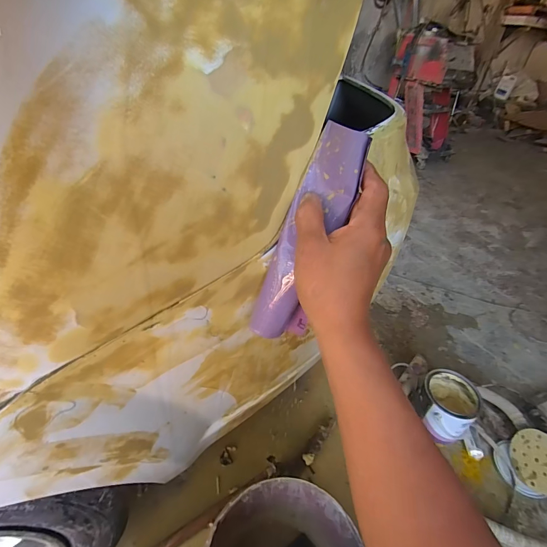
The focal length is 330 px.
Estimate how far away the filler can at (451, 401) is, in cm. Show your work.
Endpoints: (447, 369), (447, 444)
True size ≈ 21.0 cm
Size in pixels = 444 - 369 = 75 px
Depth = focal length × true size / size in pixels = 330 × 21.0 / 75 = 92.4 cm
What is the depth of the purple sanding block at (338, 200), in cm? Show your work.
Endpoints: (351, 129), (271, 338)
True size ≈ 23.2 cm
Size in pixels = √((351 - 271)² + (338 - 129)²) = 224 px
Depth = focal length × true size / size in pixels = 330 × 23.2 / 224 = 34.2 cm
